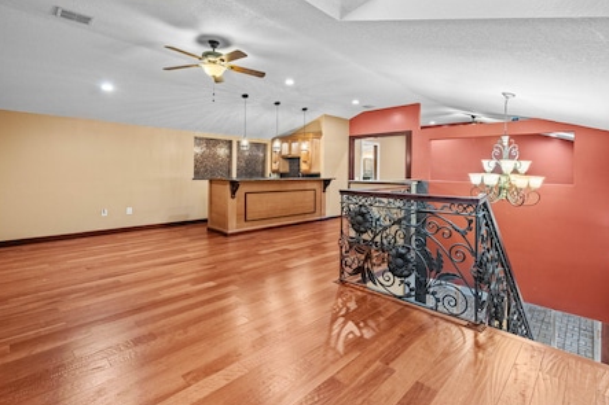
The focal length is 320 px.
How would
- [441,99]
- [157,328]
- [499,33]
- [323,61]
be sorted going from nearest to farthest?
[499,33]
[157,328]
[323,61]
[441,99]

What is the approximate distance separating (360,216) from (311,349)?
1444 millimetres

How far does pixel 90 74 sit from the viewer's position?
14.6 feet

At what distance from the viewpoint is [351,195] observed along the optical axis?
11.0ft

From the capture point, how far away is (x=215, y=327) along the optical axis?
249 centimetres

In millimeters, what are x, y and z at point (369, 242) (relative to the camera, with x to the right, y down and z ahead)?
(656, 372, 3225)

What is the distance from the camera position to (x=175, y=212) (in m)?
6.96

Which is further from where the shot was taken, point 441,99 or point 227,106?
point 227,106

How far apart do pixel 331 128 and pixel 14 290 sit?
21.0 feet

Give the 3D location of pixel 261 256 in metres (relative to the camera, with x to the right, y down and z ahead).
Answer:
(-0.57, 0.69, 4.46)

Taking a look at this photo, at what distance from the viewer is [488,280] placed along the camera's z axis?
2494 mm

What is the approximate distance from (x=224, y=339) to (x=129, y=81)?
14.2 feet

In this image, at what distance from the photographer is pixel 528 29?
1812 millimetres

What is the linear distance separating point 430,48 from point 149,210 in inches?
237

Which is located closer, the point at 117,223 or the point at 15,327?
the point at 15,327

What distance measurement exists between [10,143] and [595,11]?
6.99 metres

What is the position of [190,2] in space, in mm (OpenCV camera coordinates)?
(-1010, -1795, 2647)

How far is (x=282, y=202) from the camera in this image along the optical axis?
262 inches

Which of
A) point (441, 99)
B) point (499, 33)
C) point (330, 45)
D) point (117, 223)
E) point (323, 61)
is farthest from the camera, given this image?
point (117, 223)

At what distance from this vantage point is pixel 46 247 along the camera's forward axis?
502cm

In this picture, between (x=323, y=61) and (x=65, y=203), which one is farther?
(x=65, y=203)

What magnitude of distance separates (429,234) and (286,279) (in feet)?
5.23

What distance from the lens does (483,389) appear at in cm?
180
